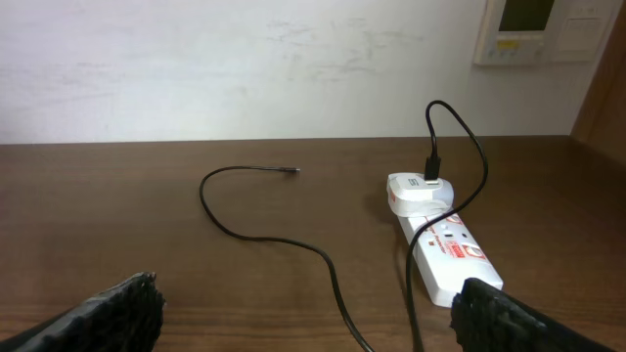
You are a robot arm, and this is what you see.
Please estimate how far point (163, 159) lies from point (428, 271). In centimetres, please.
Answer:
~46.1 centimetres
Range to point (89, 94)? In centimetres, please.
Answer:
Estimated at 57.2 centimetres.
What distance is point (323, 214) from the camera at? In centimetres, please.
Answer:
41.3 centimetres.
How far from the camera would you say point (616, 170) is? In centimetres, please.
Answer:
51.8 centimetres or so.
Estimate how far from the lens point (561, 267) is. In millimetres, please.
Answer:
Depth: 331 millimetres.
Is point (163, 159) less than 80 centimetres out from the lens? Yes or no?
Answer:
Yes.
